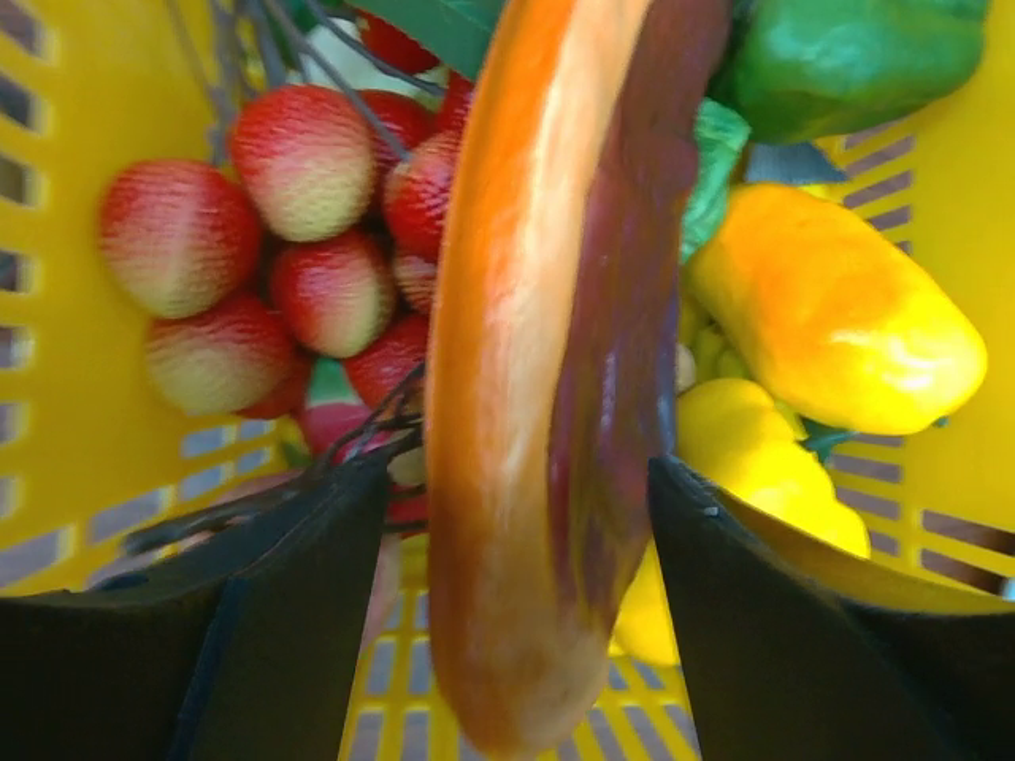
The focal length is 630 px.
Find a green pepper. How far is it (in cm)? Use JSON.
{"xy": [841, 54], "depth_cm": 20.1}
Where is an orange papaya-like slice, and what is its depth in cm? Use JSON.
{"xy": [541, 317], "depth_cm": 10.7}
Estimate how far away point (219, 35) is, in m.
0.189
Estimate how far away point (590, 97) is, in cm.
10.4
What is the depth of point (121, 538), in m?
0.171
